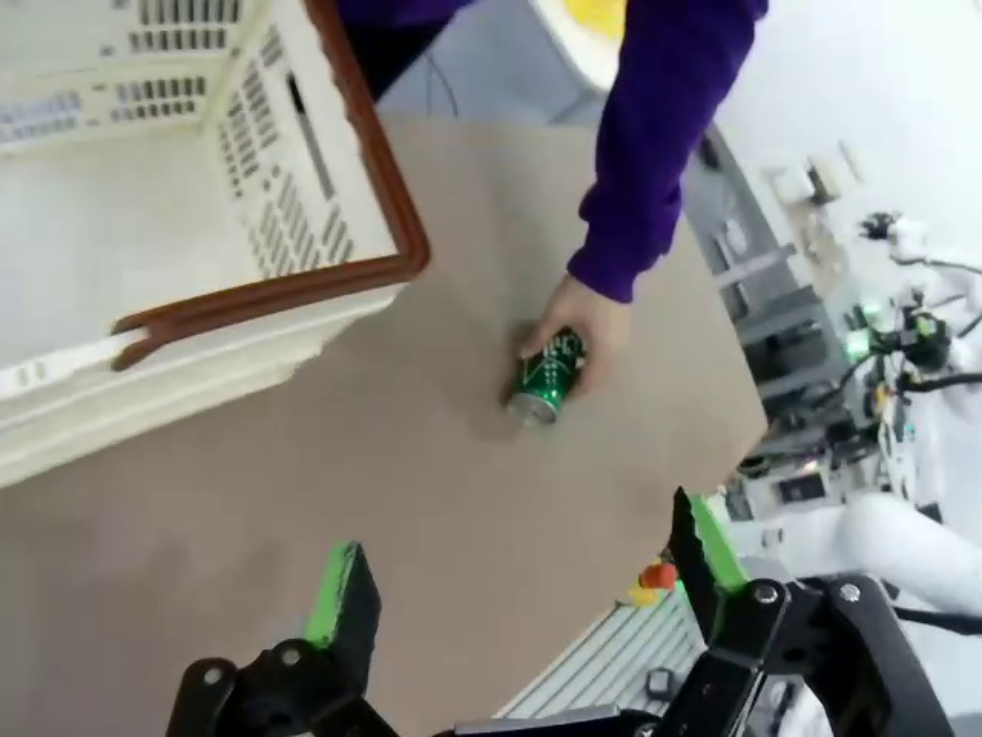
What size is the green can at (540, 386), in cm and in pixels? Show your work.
Actual size ≈ 9.8 cm
Edges: (523, 420), (570, 330)
Apparent size = √((570 − 523)² + (420 − 330)²) = 102 px
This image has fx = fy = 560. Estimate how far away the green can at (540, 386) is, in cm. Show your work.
Depth = focal length × actual size ÷ apparent size = 560 × 9.8 ÷ 102 = 53.8 cm
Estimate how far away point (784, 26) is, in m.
2.90
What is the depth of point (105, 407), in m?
0.23
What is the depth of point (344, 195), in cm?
29.0
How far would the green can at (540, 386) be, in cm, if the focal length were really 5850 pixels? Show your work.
Depth = focal length × actual size ÷ apparent size = 5850 × 9.8 ÷ 102 = 562.1 cm
